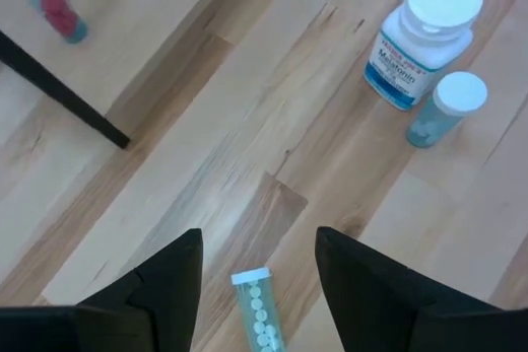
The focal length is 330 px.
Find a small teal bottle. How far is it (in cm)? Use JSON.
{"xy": [459, 97], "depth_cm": 19.0}
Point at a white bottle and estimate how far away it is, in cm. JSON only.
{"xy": [424, 39], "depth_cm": 19.1}
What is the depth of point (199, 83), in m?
0.293
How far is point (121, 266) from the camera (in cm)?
25.9
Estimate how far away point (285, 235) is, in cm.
24.5
